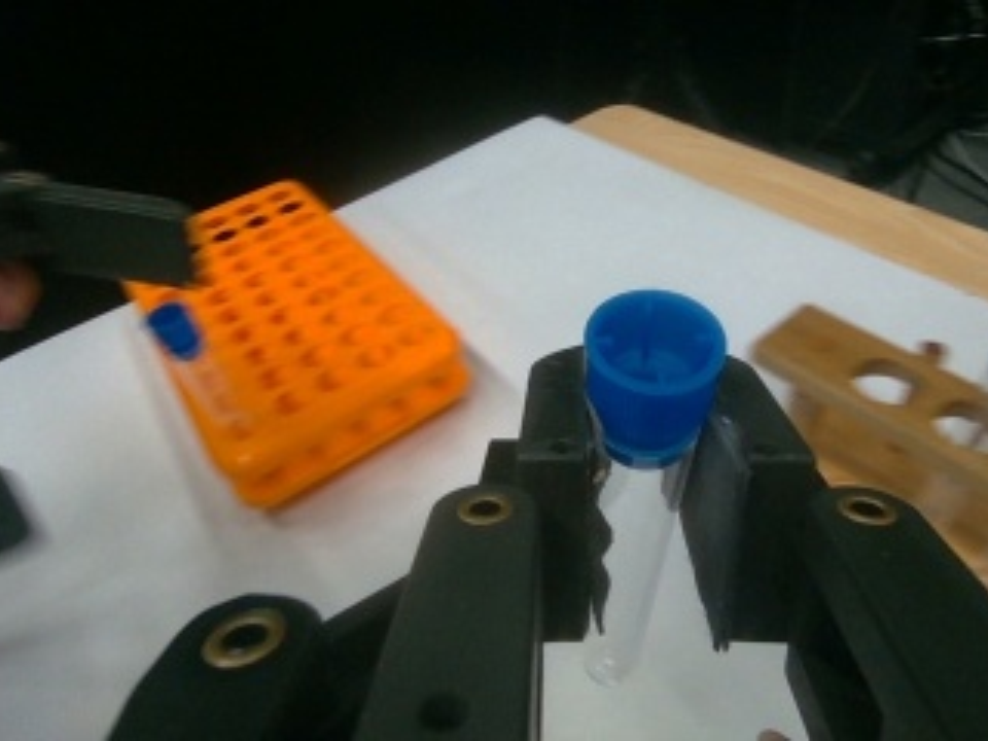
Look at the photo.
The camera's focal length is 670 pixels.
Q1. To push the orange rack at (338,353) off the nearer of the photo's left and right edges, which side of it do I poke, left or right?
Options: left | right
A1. right

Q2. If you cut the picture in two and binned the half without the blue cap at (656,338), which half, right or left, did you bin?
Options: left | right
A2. left

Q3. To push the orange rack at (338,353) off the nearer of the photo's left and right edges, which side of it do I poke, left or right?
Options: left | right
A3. right

